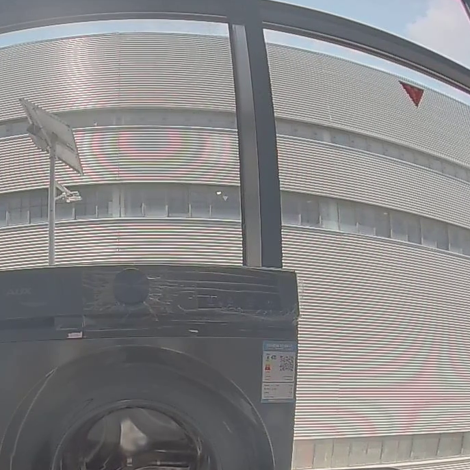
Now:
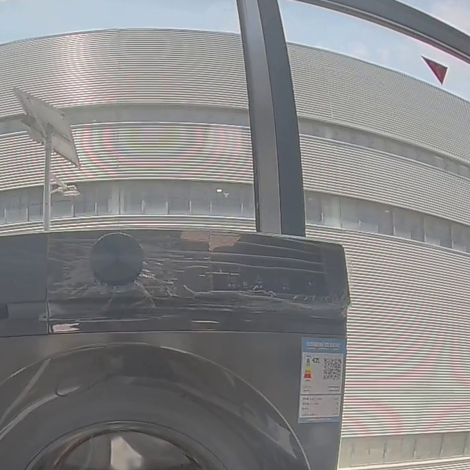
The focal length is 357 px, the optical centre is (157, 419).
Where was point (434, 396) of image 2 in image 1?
[403, 390]
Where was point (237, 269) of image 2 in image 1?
[215, 292]
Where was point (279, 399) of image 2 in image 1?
[246, 386]
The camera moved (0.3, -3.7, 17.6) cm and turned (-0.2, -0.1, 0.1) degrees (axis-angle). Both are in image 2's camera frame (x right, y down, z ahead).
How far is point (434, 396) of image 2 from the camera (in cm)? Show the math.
Match in image 1: (403, 390)
Lens distortion: too large to triangulate
Depth by eye ≈ 101.6 cm
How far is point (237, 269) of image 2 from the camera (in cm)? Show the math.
Match in image 1: (215, 292)
Lens distortion: too large to triangulate
Depth by eye ≈ 39.5 cm
